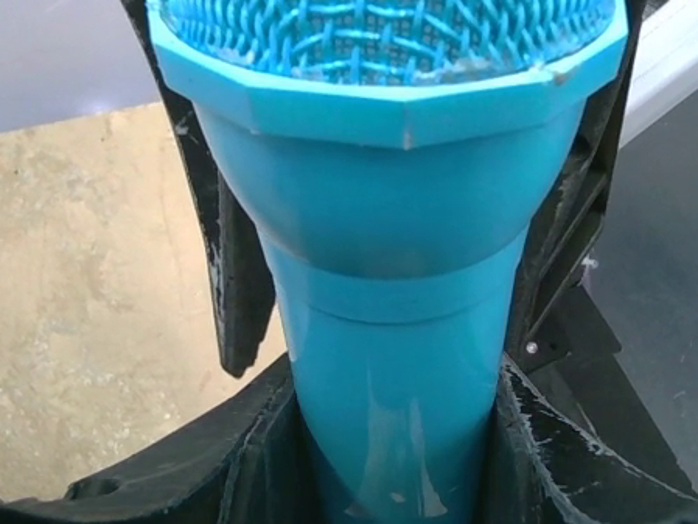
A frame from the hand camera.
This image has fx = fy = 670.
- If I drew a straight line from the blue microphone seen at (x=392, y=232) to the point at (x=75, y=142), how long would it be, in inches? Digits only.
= 24.2
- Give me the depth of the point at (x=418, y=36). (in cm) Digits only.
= 6.0
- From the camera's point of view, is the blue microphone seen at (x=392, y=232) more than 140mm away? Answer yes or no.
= No.
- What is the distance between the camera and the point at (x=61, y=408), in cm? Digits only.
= 50.0
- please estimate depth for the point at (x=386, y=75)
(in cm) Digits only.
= 6.1
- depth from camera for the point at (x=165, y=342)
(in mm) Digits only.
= 529
